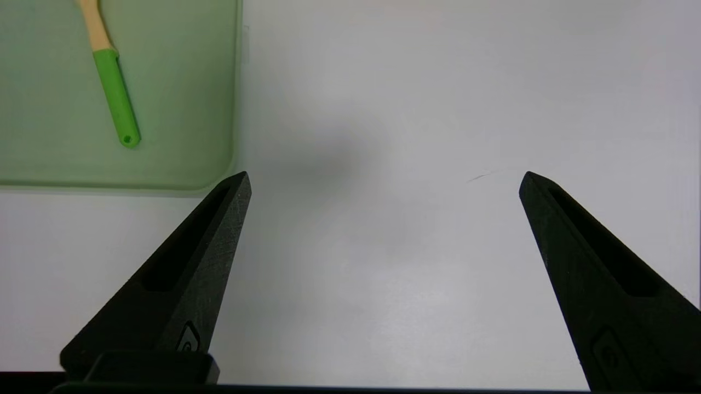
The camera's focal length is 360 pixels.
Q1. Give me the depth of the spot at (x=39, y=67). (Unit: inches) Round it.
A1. Roughly 11 in

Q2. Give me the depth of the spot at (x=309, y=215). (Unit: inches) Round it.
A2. Roughly 11 in

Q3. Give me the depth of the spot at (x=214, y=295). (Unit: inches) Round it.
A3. Roughly 4 in

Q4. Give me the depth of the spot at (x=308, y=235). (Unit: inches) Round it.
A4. Roughly 11 in

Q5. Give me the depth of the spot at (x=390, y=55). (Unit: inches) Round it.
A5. Roughly 12 in

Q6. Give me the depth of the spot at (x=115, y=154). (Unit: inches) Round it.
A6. Roughly 11 in

